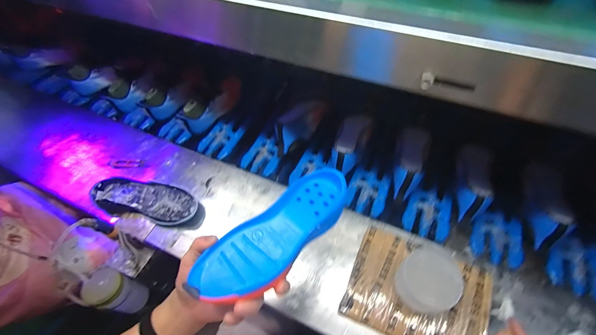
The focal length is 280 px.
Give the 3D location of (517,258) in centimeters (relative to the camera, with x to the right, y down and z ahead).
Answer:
(45.2, 18.8, 57.2)

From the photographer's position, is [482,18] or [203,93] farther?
[203,93]

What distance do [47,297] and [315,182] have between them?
2.806ft

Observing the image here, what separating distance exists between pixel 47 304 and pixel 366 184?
94.3cm

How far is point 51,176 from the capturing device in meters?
0.73

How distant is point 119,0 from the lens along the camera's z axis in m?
1.01

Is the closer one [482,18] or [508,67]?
[482,18]

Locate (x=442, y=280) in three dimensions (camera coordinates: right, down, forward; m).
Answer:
(0.232, 0.182, 0.446)

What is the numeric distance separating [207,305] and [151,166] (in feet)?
1.54

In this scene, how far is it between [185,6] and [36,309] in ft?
3.33

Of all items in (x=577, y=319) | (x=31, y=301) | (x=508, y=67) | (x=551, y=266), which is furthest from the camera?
(x=31, y=301)

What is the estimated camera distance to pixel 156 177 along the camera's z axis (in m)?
0.69

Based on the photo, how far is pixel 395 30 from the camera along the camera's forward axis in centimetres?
31.5

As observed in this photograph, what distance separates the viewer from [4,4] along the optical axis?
104.9cm

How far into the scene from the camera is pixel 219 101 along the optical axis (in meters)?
0.82

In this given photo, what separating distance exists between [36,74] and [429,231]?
4.704 feet

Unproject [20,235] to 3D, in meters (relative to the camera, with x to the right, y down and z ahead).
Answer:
(-0.753, 0.184, 0.756)

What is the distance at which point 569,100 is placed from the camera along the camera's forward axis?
53.9cm

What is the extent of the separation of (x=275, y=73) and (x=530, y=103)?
638mm

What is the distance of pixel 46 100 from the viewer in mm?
970

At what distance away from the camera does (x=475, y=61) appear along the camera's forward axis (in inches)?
27.57

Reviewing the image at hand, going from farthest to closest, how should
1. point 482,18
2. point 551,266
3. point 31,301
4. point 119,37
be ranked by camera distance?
point 119,37 > point 31,301 > point 551,266 > point 482,18
